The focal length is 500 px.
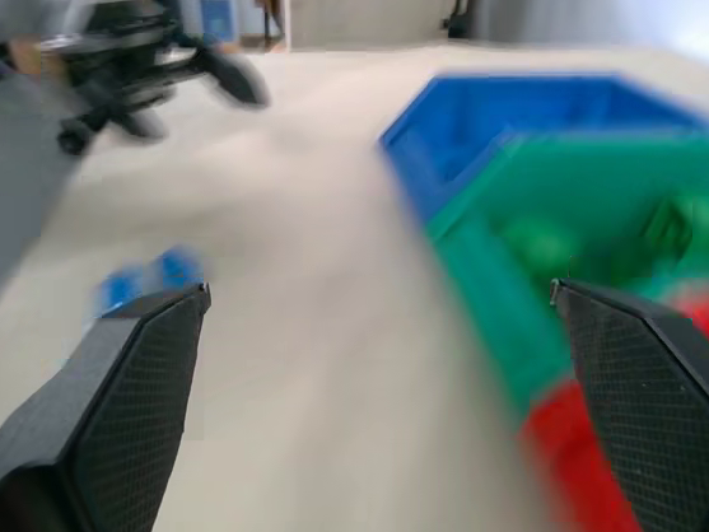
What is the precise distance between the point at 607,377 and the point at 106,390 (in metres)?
0.076

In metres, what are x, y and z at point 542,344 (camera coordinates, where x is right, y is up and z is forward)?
(0.068, -0.028, 0.182)

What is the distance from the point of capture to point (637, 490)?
7.4 centimetres

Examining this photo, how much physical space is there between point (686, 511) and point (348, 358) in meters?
0.174

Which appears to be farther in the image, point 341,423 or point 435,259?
point 435,259

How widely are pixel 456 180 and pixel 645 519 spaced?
208 mm

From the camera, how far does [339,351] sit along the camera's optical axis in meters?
0.236

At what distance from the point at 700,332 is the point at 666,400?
1.2cm

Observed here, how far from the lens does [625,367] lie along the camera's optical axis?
7.8cm

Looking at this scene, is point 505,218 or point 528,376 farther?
point 505,218

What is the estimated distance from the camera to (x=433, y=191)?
0.907ft

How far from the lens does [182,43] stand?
337 millimetres

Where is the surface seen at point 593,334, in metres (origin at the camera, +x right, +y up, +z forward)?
(0.042, -0.012, 0.089)

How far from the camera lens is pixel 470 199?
248mm

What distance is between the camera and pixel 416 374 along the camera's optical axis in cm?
22.4

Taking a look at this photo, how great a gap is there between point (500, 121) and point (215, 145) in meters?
0.230

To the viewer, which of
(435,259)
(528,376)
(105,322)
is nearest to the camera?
(105,322)

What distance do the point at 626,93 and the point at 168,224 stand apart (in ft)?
1.061

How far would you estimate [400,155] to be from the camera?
33.1 centimetres

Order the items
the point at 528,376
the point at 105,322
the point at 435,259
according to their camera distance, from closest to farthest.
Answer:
the point at 105,322, the point at 528,376, the point at 435,259

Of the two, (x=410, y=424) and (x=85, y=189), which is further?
(x=85, y=189)

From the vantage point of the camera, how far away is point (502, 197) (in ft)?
0.822

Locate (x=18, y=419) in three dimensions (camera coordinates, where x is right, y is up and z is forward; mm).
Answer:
(-39, -18, 59)
